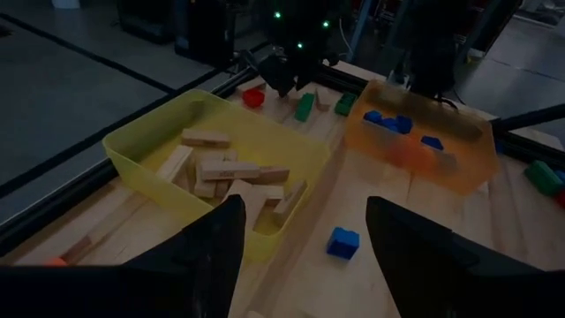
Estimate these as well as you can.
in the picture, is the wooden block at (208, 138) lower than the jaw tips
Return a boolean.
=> false
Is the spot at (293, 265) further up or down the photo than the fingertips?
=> down
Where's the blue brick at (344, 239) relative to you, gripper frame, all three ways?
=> 62 mm to the right, then 152 mm down, then 196 mm forward
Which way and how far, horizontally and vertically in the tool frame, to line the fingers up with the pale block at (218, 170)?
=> 99 mm to the left, then 87 mm down
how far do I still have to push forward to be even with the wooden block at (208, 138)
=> 353 mm
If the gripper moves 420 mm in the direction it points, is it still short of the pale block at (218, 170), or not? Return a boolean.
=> false
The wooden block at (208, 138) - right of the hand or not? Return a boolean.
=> false
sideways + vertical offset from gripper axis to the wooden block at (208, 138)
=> 135 mm to the left, then 68 mm down
